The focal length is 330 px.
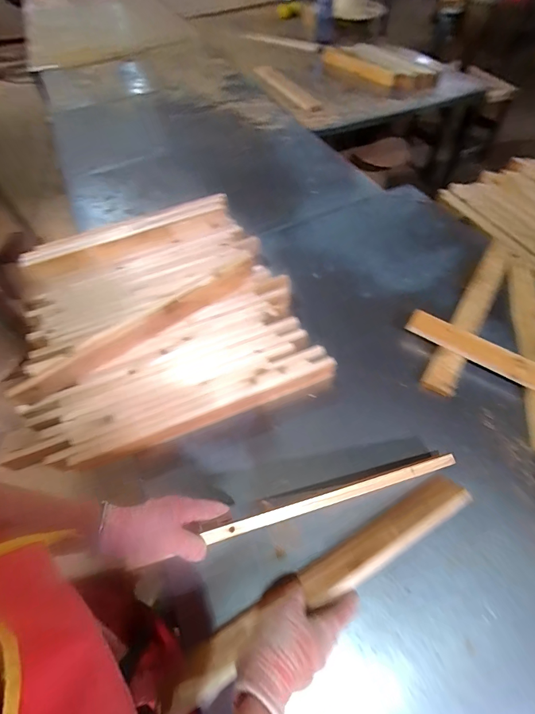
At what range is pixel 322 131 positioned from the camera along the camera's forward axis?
52.57 inches

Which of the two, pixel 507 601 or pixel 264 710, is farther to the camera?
pixel 507 601

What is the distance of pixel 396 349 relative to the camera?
0.709 meters

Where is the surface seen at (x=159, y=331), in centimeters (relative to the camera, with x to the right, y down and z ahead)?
(-23.0, -5.3, 70.5)

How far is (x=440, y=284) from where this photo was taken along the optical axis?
2.607ft

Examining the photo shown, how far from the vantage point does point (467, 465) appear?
0.573 meters

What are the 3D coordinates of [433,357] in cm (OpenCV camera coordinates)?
(34.5, 0.2, 68.5)

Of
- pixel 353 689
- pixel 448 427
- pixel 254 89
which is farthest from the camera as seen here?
pixel 254 89

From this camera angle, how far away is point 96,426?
603 millimetres

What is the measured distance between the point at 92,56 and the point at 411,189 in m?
2.173

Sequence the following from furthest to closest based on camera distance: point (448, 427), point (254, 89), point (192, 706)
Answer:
point (254, 89), point (448, 427), point (192, 706)

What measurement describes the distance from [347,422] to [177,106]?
1.666m

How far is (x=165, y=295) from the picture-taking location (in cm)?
78.1

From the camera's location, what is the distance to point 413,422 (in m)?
0.614

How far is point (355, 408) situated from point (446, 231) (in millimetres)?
607

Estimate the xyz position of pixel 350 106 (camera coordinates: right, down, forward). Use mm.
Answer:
(342, -1032, 1362)

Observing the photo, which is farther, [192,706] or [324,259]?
[324,259]

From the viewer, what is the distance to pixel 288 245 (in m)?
0.910

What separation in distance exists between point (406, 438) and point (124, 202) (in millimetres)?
1133

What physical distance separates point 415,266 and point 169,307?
610mm

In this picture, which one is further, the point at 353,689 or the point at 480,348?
the point at 480,348

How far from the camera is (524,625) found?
456 millimetres

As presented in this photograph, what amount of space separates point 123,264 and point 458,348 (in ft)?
2.663
